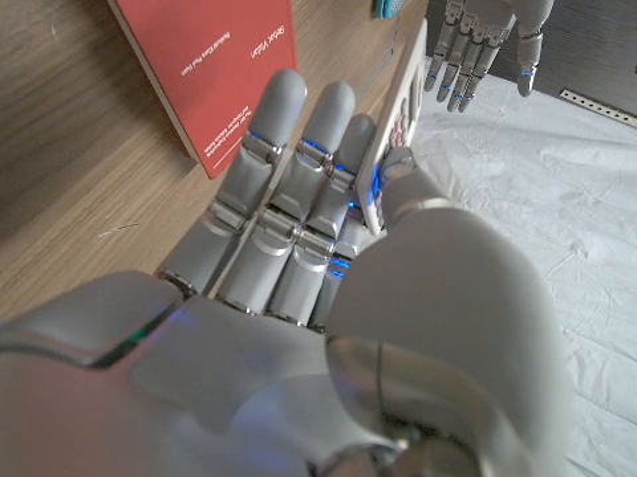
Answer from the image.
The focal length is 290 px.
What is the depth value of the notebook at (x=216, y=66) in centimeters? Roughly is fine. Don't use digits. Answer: Twenty-five centimetres.
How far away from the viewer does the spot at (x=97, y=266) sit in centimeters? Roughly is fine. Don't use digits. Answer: Twenty-eight centimetres.
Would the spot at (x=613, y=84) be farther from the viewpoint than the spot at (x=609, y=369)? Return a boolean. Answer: True
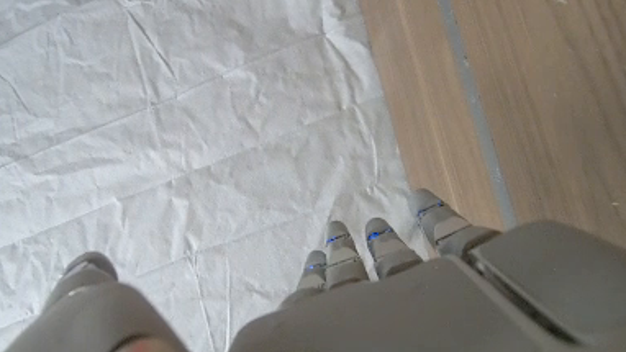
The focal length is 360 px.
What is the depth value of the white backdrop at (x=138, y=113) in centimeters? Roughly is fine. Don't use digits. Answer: Fifty-seven centimetres.
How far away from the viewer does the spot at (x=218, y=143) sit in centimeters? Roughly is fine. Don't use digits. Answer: Fifty-five centimetres.
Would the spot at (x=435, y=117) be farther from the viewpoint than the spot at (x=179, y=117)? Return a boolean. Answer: False
